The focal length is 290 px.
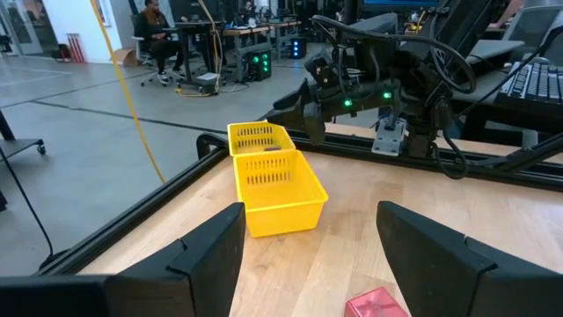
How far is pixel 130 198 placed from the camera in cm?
194.3

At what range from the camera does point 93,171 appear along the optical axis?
229.2cm

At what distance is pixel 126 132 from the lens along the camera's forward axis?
9.887ft

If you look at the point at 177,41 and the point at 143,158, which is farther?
the point at 177,41

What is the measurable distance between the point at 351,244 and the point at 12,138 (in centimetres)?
348.6

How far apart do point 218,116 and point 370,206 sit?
3.10 metres

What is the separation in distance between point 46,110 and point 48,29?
300.3 cm

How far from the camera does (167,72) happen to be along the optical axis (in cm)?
489.4

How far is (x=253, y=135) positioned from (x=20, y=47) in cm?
712.4

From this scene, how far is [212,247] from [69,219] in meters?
2.16

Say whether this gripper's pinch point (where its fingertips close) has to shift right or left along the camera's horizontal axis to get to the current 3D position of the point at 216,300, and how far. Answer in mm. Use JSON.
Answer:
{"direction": "left", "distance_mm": 28}

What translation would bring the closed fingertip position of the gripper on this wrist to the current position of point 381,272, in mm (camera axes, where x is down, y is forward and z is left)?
(109, 218, -102)

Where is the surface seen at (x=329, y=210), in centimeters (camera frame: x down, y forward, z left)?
(7.4, 43.2, -6.9)

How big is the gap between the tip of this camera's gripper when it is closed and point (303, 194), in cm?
34.2

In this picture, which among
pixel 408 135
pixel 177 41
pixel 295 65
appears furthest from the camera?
pixel 295 65

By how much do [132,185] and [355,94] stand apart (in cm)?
209.4

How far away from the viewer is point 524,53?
0.95 m

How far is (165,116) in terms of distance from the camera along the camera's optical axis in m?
3.40

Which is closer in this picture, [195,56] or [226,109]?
[226,109]

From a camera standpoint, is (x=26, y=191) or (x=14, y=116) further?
(x=14, y=116)

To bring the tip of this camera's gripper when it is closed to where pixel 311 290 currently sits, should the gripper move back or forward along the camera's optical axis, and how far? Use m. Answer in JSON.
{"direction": "forward", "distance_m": 0.199}

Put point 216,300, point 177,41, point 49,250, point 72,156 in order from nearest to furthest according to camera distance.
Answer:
1. point 216,300
2. point 49,250
3. point 72,156
4. point 177,41

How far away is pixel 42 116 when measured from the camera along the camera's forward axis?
3.51 metres

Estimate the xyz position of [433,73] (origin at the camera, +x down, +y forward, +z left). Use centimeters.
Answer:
(-13.2, 42.4, -22.4)

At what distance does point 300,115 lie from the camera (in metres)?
0.45

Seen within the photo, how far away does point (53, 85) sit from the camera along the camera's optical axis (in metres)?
4.67

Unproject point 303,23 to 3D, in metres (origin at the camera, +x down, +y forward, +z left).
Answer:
(-2.770, 5.699, -0.404)
